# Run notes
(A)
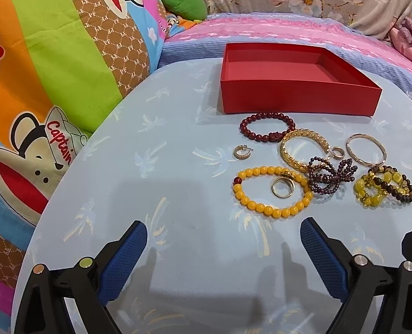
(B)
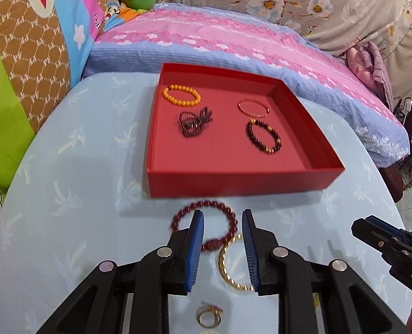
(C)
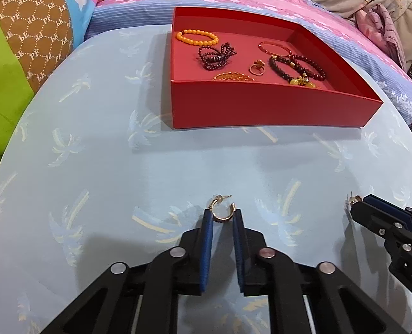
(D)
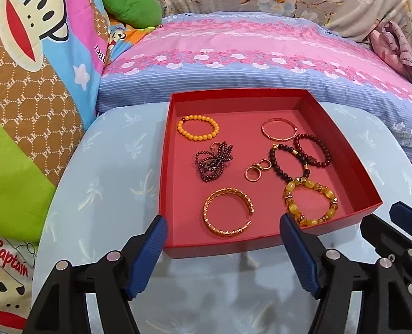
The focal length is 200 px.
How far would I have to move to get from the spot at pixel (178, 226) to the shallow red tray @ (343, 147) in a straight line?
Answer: Approx. 0.24 m.
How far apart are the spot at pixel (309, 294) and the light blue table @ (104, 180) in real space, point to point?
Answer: Approx. 0.30 m.
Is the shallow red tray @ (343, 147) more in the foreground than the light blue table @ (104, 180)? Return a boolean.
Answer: True
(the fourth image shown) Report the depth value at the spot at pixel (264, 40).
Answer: Approx. 0.54 m.
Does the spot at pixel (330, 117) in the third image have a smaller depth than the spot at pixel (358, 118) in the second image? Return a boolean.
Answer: True
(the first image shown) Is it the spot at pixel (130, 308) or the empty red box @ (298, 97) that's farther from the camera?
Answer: The empty red box @ (298, 97).
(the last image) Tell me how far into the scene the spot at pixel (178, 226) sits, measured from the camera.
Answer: Approx. 0.21 m.
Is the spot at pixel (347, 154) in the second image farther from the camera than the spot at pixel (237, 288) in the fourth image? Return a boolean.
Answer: True
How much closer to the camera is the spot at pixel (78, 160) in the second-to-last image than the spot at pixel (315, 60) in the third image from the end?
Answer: 0.55 m.
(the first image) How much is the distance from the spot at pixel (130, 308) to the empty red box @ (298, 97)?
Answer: Approx. 0.29 m.
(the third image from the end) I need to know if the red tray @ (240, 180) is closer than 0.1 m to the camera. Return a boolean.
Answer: False
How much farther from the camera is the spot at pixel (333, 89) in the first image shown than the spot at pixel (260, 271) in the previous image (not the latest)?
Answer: 0.13 m.
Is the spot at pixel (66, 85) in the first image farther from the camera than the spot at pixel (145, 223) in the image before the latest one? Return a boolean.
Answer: True
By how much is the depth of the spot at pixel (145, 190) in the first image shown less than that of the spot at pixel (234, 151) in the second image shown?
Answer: 0.08 m.
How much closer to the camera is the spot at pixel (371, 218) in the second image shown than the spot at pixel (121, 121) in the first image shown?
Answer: 0.15 m.
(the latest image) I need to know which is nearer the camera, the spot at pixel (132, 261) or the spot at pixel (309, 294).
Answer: The spot at pixel (132, 261).
